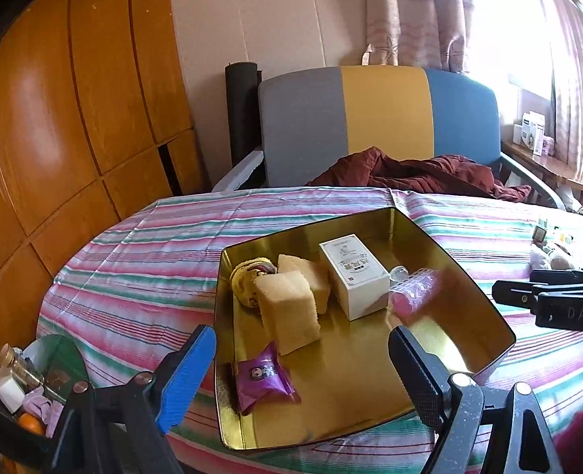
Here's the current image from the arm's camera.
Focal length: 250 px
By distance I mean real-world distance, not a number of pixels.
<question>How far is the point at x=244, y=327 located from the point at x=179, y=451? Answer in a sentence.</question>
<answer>From the point at x=244, y=327 to the point at x=179, y=451 it is 6.8 inches.</answer>
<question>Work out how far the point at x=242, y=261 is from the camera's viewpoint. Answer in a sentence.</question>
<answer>Looking through the camera, the point at x=242, y=261 is about 14.2 inches away.</answer>
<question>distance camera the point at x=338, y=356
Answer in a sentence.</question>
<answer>Along the camera's viewing axis, the point at x=338, y=356 is 9.1 inches out.</answer>
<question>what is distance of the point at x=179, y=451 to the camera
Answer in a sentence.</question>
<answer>Along the camera's viewing axis, the point at x=179, y=451 is 6.2 inches out.</answer>
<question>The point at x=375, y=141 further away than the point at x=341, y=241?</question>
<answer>yes</answer>
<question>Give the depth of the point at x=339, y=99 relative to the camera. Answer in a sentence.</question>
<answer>The distance from the camera to the point at x=339, y=99 comes out to 36.0 inches.</answer>
